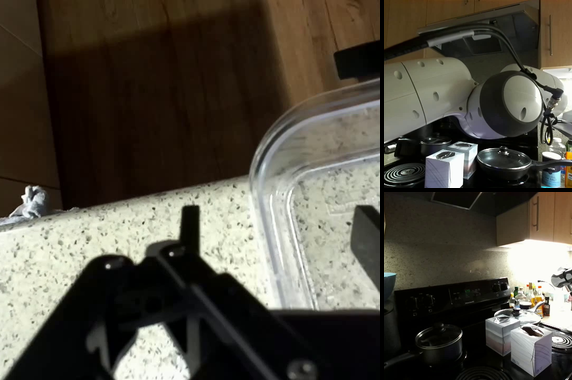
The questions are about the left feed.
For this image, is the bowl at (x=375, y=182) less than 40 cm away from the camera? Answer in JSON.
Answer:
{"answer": true}
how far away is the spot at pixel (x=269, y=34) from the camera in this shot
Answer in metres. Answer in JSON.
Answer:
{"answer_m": 1.142}
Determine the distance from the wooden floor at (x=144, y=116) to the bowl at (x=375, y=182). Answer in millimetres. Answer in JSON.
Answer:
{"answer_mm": 1014}
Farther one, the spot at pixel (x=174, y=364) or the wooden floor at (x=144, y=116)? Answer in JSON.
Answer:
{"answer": "wooden floor at (x=144, y=116)"}
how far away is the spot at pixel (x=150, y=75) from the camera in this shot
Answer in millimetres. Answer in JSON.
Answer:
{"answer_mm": 1209}
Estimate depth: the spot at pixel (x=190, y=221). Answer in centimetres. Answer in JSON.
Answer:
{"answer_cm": 14.7}
